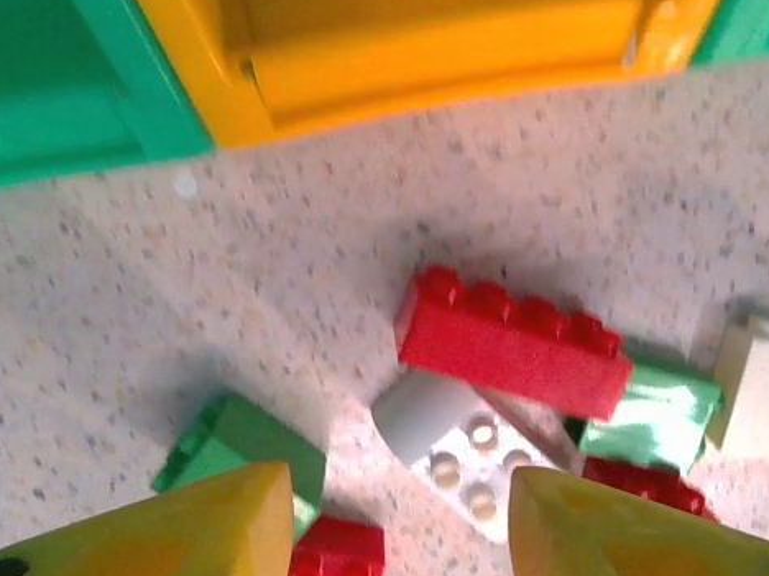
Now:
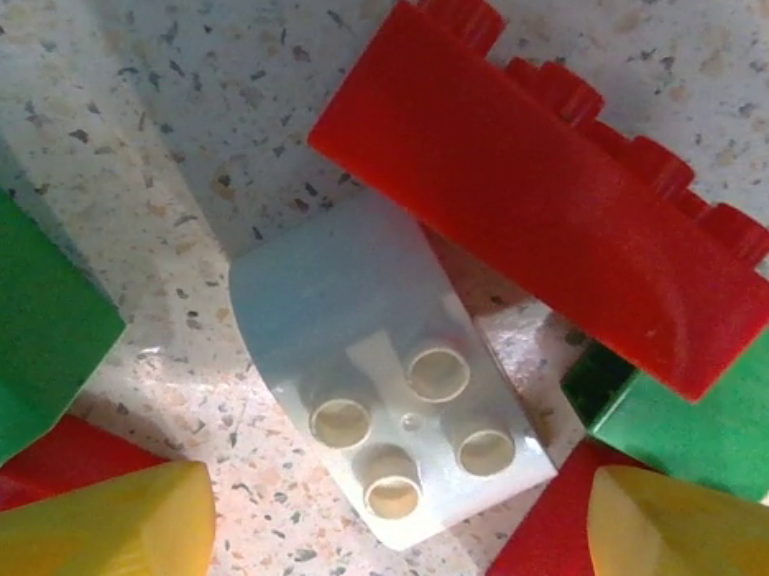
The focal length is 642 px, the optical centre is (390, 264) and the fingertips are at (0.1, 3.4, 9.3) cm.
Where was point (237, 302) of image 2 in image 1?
[379, 429]
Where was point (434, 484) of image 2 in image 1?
[503, 497]
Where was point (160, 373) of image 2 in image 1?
[348, 476]
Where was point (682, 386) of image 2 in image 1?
[599, 419]
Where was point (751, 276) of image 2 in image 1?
[609, 358]
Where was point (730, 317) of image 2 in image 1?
[607, 380]
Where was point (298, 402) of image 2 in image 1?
[423, 473]
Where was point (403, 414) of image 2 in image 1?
[476, 465]
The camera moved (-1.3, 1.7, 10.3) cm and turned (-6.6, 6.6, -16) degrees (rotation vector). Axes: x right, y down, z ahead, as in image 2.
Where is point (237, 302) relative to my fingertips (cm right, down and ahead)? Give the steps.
Same point in image 1: (379, 429)
Lens distortion: small
Corrected for the turn = (379, 429) rotated by (6.6, -6.6, 16) degrees = (272, 335)
Shift in x = 272 - 237 = 35 px
Pixels from centre = 272 - 390 = -118 px
Depth = (focal length * move right - pixels from centre * move ahead) / shift = (642 * (-1.3) - (-118) * 10.3) / 35 = (-834.6 - (-1215.4)) / 35 = 380.8 / 35 = 10.9 cm
Right of the camera = (x - centre x) * depth / focal length = (237 - 390) * 10.9 / 642 = -2.6 cm
Down from the camera = (y - centre y) * depth / focal length = (302 - 264) * 10.9 / 642 = 0.6 cm
From the fingertips = (right, down, depth) - fingertips = (-2.6, 0.6, 10.9) - (0.1, 3.4, 9.3) = (-2.7, -2.8, 1.6) cm
Is that point where the fingertips would close? no
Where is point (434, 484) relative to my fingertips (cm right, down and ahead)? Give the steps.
Same point in image 1: (503, 497)
Lens distortion: small
Corrected for the turn = (503, 497) rotated by (6.6, -6.6, 16) degrees = (371, 427)
Shift in x = 371 - 434 = -63 px
Pixels from centre = 371 - 390 = -19 px
Depth = (focal length * move right - pixels from centre * move ahead) / shift = (642 * (-1.3) - (-19) * 10.3) / (-63) = (-834.6 - (-195.7)) / (-63) = -638.9 / (-63) = 10.1 cm
Right of the camera = (x - centre x) * depth / focal length = (434 - 390) * 10.1 / 642 = 0.7 cm
Down from the camera = (y - centre y) * depth / focal length = (484 - 264) * 10.1 / 642 = 3.5 cm
From the fingertips = (right, down, depth) - fingertips = (0.7, 3.5, 10.1) - (0.1, 3.4, 9.3) = (0.6, 0.1, 0.8) cm
Is that point where the fingertips would close? maybe
